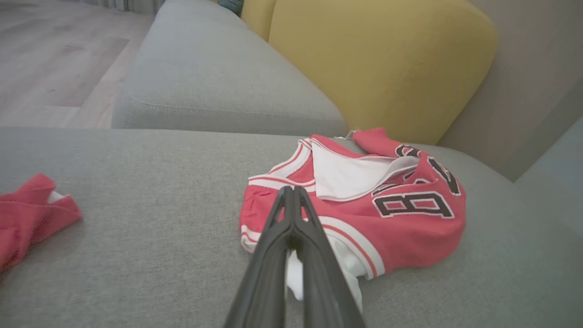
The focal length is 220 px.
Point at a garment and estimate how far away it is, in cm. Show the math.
Location: (387, 196)
Edge pixels: (272, 168), (448, 254)
Size in the image = sqrt((448 - 272)^2 + (254 - 168)^2) = 196 px
Physical size: about 20.3 cm
Distance = focal length * physical size / size in the image = 220 * 20.3 / 196 = 22.8 cm
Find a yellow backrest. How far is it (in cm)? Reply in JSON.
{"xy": [395, 55], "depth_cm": 53.4}
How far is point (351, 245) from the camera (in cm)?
15.8
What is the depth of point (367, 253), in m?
0.164
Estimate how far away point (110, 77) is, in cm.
115.9
